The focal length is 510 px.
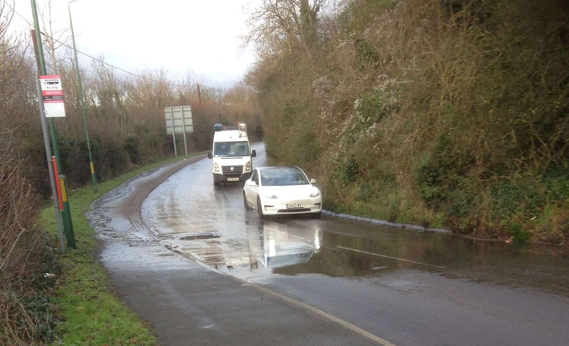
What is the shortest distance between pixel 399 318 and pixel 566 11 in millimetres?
7838

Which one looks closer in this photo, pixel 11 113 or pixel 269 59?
pixel 11 113

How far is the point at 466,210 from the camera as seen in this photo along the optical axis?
1227 cm

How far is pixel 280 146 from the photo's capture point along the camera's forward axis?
99.7ft

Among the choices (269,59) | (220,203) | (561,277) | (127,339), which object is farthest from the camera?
(269,59)

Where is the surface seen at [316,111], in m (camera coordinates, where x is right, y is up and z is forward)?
(1.46, 2.76, 23.11)

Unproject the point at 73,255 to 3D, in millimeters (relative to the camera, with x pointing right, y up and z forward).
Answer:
(-4617, -1792, 11188)

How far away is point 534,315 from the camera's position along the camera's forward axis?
241 inches

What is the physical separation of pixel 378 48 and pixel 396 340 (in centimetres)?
1546

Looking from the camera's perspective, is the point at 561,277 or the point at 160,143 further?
the point at 160,143

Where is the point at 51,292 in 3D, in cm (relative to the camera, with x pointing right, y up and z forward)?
(-344, -177, 759)

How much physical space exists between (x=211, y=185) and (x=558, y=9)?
824 inches

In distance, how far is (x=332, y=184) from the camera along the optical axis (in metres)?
19.0

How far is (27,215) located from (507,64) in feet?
34.1

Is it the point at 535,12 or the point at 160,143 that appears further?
the point at 160,143

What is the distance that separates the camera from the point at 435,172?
13695 mm

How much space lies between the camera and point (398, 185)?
51.4ft

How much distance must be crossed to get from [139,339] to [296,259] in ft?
16.0

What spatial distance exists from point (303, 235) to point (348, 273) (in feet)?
14.2

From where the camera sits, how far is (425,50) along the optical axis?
16.1 m

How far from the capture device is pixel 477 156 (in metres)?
12.5

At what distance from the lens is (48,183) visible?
26.6 meters

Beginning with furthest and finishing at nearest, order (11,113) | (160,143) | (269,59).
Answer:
(160,143)
(269,59)
(11,113)
